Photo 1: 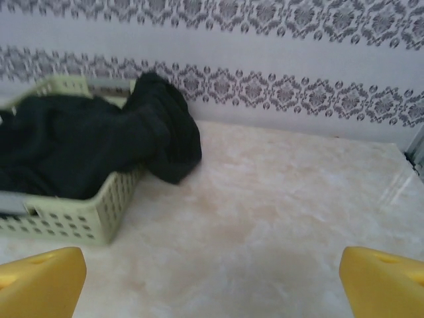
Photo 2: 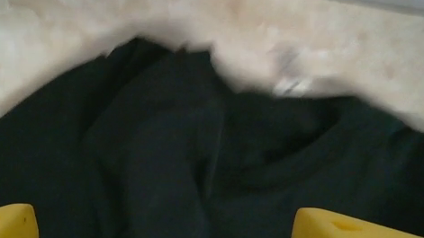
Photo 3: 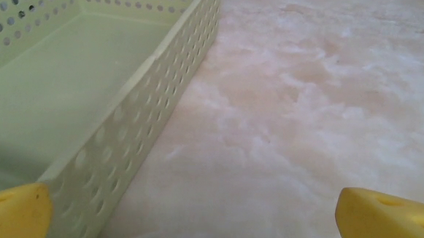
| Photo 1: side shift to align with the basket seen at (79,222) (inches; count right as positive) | -5 |
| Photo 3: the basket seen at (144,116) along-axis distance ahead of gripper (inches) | 3 |
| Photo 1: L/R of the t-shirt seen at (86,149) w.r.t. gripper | left |
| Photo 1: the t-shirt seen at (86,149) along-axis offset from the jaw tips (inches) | 8 |
